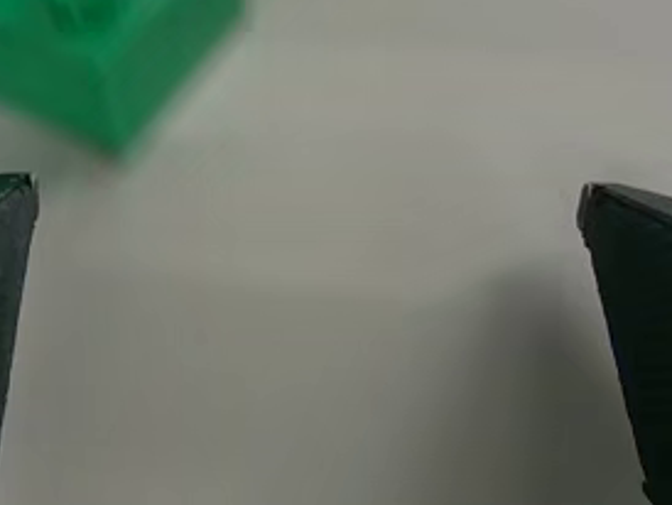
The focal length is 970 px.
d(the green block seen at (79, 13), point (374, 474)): 64 mm
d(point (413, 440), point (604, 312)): 24 mm
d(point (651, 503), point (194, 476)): 44 mm
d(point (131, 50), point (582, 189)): 58 mm
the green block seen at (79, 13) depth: 115 mm
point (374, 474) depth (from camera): 101 mm
